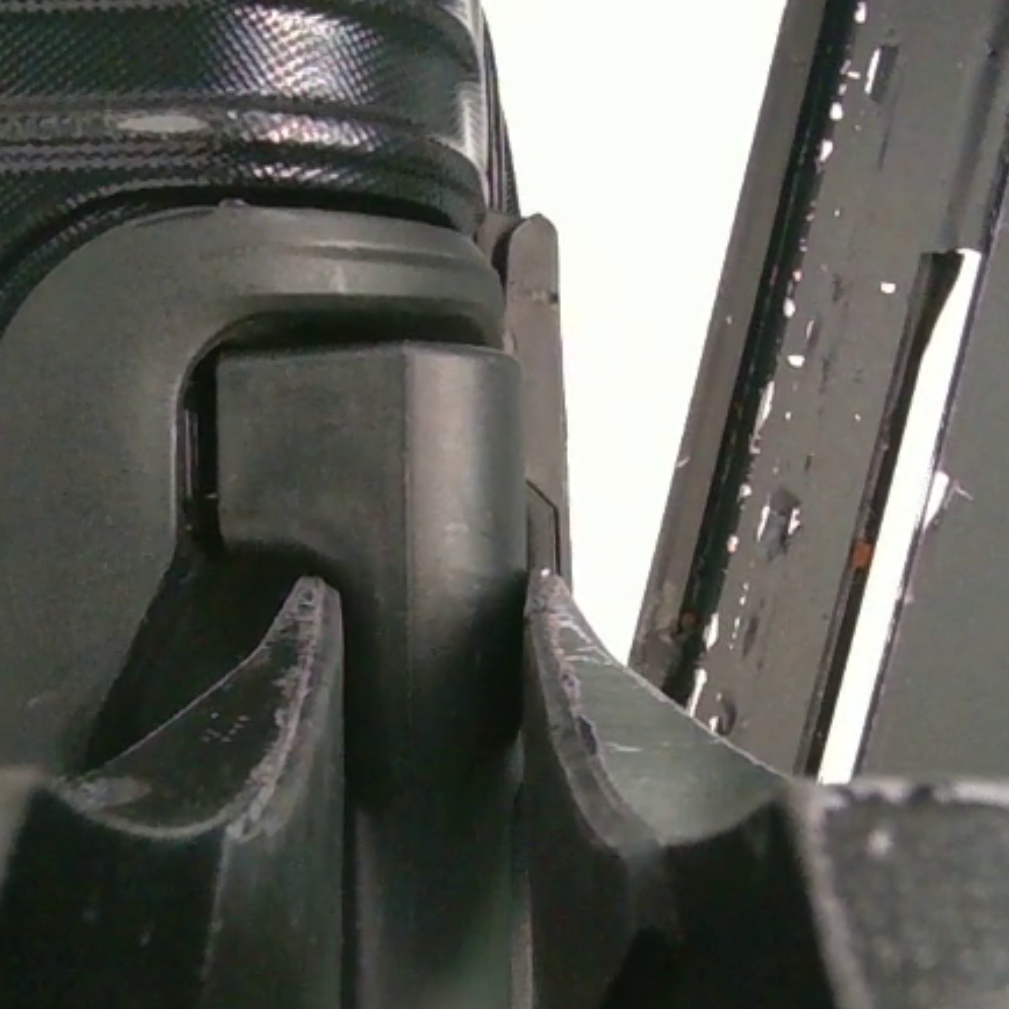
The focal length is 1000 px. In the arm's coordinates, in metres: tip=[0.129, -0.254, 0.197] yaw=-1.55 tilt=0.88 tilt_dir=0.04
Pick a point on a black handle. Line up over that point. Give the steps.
Black handle: at (382, 470)
Spot straight below the gripper: (443, 592)
Offset right in the image ≈ -0.007 m
Offset up in the image ≈ 0.018 m
Image right, in the arm's axes = (cos(yaw), sin(yaw)) = (cos(-1.55), sin(-1.55)) = (0.021, -1.000)
Image up, in the arm's axes = (-sin(yaw), cos(yaw)) = (1.000, 0.021)
Move = offset right · image right + offset up · image up = -0.007 · (0.021, -1.000) + 0.018 · (1.000, 0.021) = (0.018, 0.007) m
New position = tip + move = (0.129, -0.254) + (0.018, 0.007) = (0.147, -0.247) m
Distance to move = √(0.018² + 0.007²) = 0.019 m
Lined up before the move (within 0.02 m)? 0.019 < 0.02, so yes
